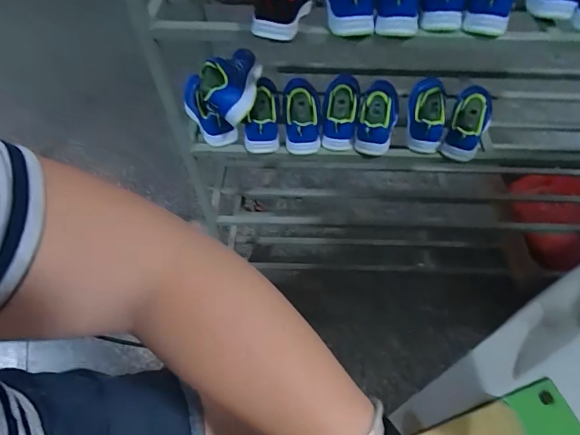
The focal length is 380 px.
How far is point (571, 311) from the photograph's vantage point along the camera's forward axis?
0.812 feet

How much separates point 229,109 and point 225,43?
0.111 meters

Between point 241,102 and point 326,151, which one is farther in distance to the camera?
point 326,151

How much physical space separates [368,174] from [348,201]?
0.426 feet

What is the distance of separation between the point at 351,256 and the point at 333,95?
2.059ft

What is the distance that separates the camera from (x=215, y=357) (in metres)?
0.238

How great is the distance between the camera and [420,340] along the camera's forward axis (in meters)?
1.067

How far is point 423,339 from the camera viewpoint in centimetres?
106.4

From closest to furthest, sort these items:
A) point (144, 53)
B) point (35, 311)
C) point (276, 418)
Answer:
point (35, 311) < point (276, 418) < point (144, 53)

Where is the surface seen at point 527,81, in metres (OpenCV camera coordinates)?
(0.539, -0.307, 0.852)

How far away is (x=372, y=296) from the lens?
113.3 centimetres

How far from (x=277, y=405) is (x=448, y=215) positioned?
118.2 cm

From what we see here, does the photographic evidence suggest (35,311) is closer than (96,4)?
Yes

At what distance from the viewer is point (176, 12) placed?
0.675 metres

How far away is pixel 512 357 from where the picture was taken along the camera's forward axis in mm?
328

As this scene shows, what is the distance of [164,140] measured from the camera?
78.9cm

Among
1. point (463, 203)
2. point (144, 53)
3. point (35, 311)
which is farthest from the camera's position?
point (463, 203)

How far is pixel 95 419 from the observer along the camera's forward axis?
0.383 metres

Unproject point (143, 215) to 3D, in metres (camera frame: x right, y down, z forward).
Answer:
(-0.088, -0.001, 0.240)

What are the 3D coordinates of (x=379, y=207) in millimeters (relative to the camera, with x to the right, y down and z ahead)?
(321, -33, 1352)

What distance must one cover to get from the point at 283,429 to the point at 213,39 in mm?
533

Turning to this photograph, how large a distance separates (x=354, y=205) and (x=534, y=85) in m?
0.675

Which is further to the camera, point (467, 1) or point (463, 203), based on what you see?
point (463, 203)
